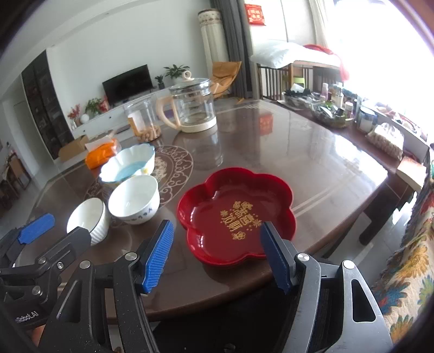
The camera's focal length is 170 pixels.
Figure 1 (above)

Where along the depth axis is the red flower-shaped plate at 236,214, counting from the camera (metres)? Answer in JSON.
{"value_m": 0.267}
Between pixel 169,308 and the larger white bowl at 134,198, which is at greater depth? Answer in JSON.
{"value": "larger white bowl at 134,198"}
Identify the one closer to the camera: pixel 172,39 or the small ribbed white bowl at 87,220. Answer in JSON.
{"value": "small ribbed white bowl at 87,220"}
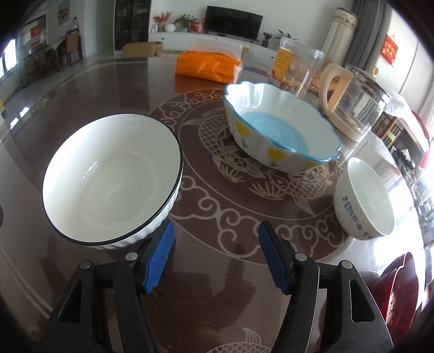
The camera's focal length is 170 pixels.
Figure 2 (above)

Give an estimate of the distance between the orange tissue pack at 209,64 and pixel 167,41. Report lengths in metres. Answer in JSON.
{"value_m": 2.652}
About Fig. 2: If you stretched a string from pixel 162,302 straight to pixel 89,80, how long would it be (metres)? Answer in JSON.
{"value_m": 0.514}
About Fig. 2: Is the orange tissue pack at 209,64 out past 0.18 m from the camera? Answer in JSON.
{"value": true}
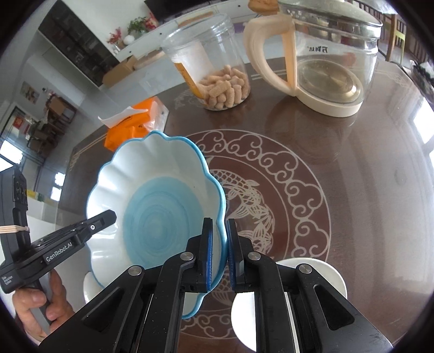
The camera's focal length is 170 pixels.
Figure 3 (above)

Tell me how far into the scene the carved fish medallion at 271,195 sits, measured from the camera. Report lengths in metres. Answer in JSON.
{"value_m": 0.205}
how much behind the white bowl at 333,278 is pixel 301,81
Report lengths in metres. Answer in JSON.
{"value_m": 0.111}
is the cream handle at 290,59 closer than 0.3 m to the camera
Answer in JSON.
{"value": true}
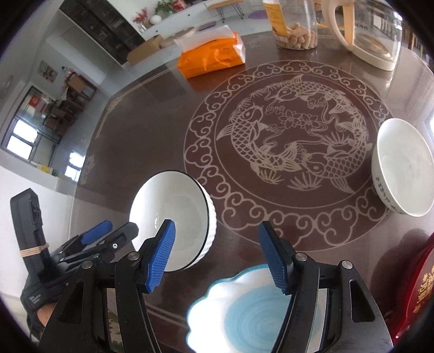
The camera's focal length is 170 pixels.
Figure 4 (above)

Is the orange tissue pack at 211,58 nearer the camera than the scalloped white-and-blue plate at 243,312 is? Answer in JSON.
{"value": false}
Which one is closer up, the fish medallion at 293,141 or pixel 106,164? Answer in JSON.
{"value": "fish medallion at 293,141"}
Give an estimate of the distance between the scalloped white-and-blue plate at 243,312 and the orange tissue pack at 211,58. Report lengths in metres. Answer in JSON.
{"value_m": 0.426}
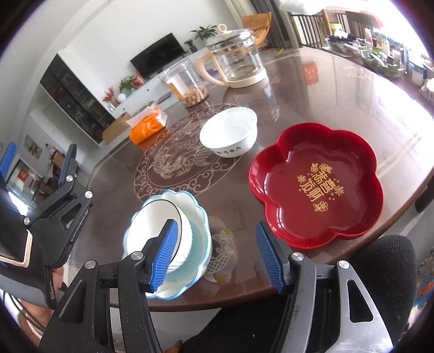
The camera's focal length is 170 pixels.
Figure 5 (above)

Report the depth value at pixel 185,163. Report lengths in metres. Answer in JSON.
{"value_m": 0.381}
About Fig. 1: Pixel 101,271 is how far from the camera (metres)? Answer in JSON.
{"value_m": 0.062}
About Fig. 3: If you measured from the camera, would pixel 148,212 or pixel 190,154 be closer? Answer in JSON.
{"value": "pixel 190,154"}
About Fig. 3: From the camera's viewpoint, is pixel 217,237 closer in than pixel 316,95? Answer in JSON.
{"value": true}
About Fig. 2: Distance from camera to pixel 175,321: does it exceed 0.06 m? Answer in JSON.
{"value": true}
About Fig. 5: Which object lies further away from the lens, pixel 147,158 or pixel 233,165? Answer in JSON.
{"value": "pixel 147,158"}
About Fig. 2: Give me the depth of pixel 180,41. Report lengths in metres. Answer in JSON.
{"value_m": 1.923}
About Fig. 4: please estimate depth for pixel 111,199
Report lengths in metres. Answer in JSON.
{"value_m": 0.312}
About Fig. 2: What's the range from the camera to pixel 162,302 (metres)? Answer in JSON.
{"value_m": 0.098}
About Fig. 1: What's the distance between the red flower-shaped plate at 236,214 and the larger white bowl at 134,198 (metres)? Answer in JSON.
{"value_m": 0.216}
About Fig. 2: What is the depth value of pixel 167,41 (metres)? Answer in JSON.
{"value_m": 1.932}
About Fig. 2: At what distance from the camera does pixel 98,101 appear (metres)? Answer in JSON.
{"value_m": 0.236}
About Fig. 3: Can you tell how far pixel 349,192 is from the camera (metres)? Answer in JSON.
{"value_m": 0.166}
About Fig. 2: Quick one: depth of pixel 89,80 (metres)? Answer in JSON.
{"value_m": 0.298}
